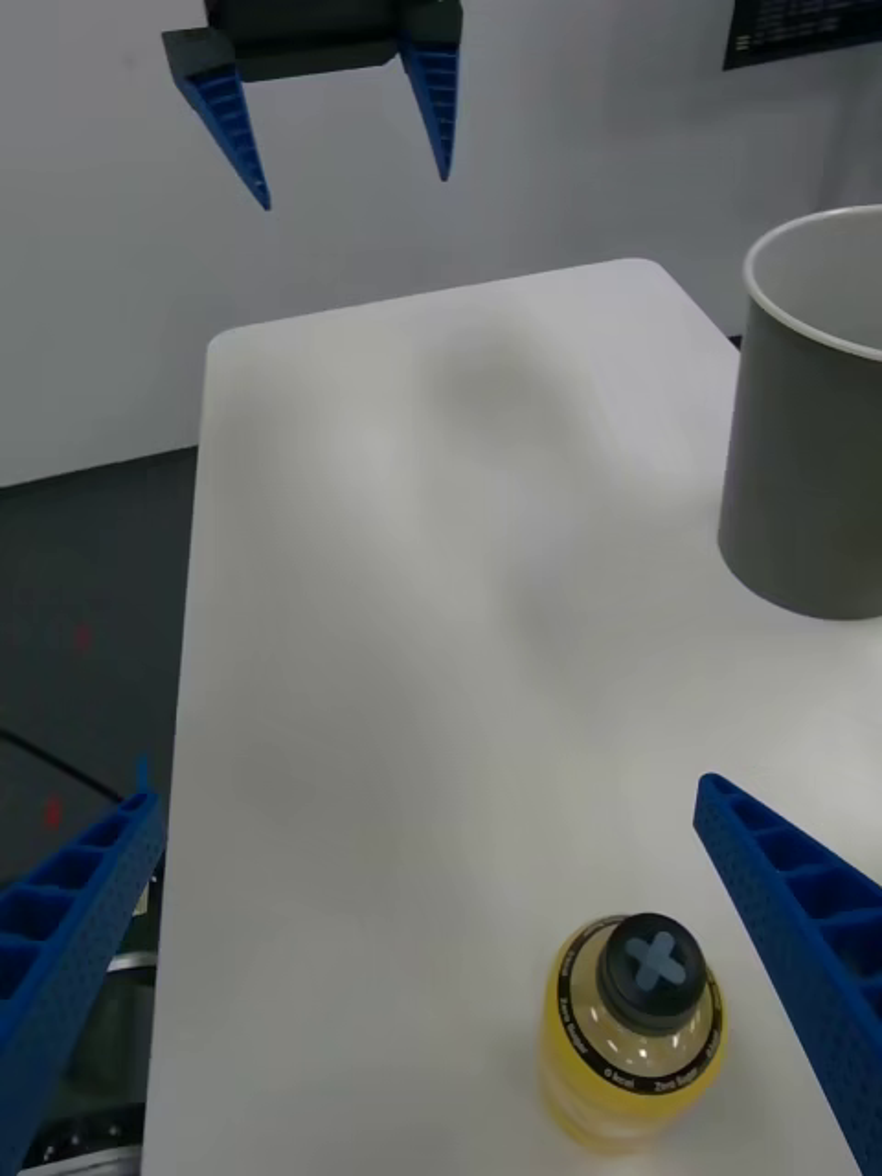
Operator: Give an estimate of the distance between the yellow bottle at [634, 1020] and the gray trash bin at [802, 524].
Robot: 0.383 meters
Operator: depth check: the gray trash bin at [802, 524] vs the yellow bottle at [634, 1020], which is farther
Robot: the gray trash bin
